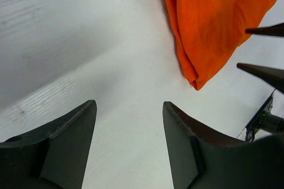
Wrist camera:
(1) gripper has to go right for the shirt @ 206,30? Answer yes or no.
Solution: yes
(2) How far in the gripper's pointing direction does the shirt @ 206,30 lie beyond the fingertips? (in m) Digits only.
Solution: 0.142
